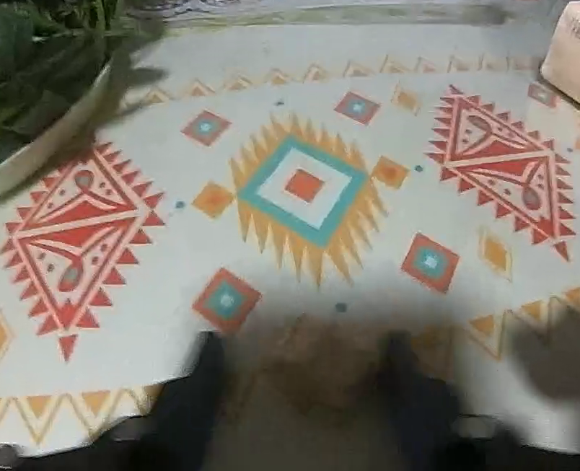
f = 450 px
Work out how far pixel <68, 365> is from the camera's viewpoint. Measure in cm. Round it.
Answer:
About 13 cm from the camera.
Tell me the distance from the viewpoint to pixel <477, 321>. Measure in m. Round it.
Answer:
I'd estimate 0.13 m.
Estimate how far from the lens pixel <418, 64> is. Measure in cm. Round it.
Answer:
It's 23 cm away.
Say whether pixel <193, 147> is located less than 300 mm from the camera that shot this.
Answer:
yes
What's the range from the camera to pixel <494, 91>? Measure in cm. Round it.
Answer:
Roughly 21 cm from the viewpoint.
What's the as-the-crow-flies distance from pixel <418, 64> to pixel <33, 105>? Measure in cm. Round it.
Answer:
Somewhere around 19 cm.
